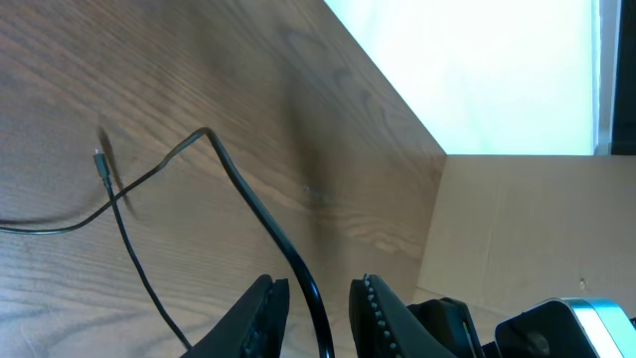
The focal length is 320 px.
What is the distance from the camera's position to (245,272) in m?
0.478

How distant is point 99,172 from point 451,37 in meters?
0.555

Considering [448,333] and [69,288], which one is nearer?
[448,333]

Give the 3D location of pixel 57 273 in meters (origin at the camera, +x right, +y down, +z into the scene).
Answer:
(-0.256, 0.092, 0.310)

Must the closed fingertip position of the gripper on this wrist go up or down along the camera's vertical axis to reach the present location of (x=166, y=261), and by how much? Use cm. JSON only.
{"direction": "down", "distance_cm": 6.5}

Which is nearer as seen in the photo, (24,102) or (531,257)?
(24,102)

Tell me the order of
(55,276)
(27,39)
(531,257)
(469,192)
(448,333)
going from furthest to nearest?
(469,192)
(531,257)
(55,276)
(27,39)
(448,333)

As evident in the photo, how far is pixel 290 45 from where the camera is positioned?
50.4cm

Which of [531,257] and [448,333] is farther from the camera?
[531,257]

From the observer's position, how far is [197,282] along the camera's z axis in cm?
42.0

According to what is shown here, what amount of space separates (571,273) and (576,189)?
19.9cm

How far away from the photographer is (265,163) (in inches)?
19.19

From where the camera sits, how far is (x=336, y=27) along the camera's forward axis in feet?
1.892

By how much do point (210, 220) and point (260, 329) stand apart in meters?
0.377

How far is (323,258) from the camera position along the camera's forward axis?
60.6 cm

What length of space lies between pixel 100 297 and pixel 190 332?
126 millimetres

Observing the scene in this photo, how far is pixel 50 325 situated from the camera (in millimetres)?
310

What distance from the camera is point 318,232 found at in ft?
1.937

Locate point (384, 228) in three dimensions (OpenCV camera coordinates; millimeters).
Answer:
(150, 115, 763)

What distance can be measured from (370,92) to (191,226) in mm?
447

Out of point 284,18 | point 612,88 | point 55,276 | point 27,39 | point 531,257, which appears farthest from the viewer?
point 531,257

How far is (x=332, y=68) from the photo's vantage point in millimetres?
580

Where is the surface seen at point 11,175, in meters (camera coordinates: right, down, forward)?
(-0.271, -0.004, 0.280)

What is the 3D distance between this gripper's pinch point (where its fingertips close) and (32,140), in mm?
331

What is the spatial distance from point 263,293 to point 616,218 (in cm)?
90.2

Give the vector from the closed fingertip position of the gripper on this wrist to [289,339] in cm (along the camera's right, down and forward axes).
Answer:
(-5.2, 24.3, 46.2)

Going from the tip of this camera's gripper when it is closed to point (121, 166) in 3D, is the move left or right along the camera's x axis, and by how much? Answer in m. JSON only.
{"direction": "left", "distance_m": 0.212}
